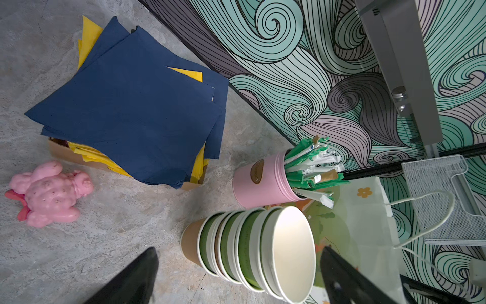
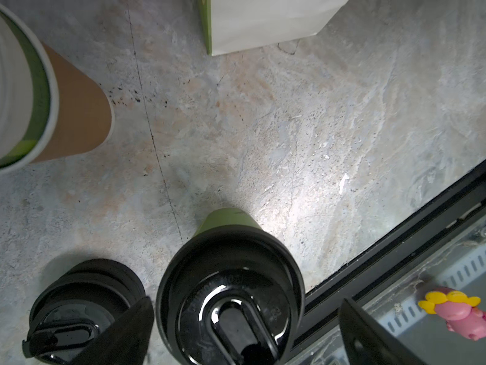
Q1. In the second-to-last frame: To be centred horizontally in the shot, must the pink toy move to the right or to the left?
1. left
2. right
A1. 2

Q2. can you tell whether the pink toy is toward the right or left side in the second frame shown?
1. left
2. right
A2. 2

